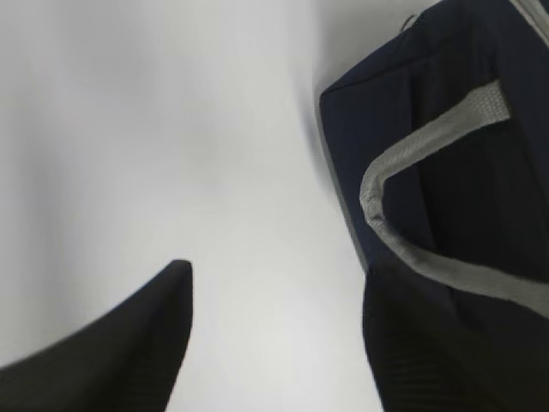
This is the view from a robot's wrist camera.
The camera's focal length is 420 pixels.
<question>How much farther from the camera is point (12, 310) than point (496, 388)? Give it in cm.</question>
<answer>About 29.6 centimetres further away.</answer>
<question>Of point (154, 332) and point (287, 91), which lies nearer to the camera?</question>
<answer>Should be point (154, 332).</answer>
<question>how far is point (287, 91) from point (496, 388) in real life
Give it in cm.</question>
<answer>approx 34.6 centimetres</answer>
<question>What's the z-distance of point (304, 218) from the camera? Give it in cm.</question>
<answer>Depth: 38.7 centimetres.</answer>
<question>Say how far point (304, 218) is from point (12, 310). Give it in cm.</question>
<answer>They're about 26.1 centimetres apart.</answer>
